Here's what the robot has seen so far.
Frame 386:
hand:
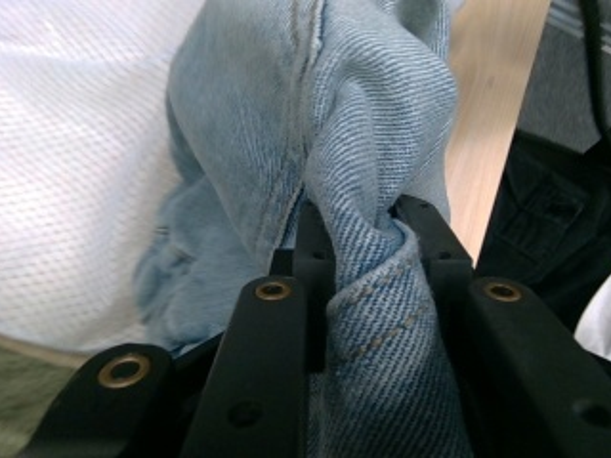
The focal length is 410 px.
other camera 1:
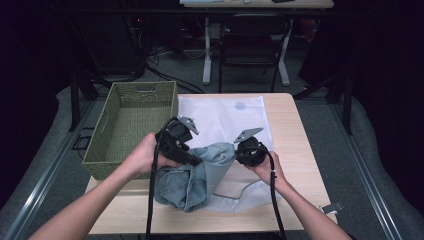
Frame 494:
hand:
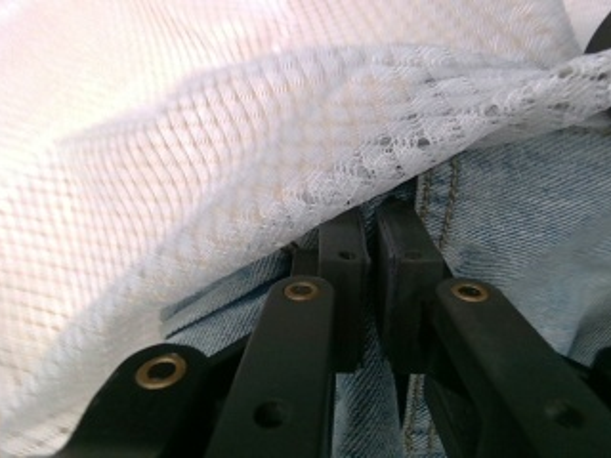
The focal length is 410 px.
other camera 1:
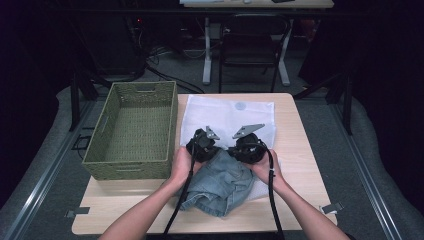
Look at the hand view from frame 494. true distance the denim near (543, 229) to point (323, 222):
6.5 centimeters
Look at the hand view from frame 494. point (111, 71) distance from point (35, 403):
16.2 centimeters
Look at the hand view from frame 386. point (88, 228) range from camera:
29.6 centimeters
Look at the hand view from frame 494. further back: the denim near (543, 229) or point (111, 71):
point (111, 71)
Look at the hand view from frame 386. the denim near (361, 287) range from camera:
8.1 centimeters
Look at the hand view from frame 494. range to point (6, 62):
23.0 centimeters
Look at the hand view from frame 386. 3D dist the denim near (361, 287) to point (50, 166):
29.0 centimeters
